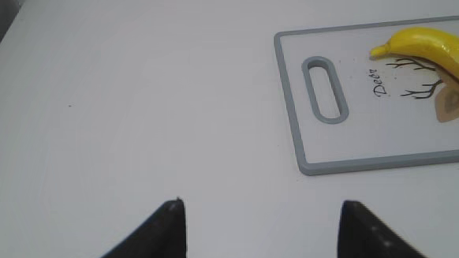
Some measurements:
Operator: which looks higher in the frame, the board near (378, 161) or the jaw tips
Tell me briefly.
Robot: In the frame, the board near (378, 161) appears higher than the jaw tips.
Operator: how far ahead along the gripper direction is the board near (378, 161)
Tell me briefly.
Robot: Approximately 25.3 cm.
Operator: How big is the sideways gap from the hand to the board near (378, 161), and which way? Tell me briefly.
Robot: For the board near (378, 161): 12.1 cm to the right.
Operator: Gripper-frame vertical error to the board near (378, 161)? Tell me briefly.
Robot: Move 9.5 cm down.
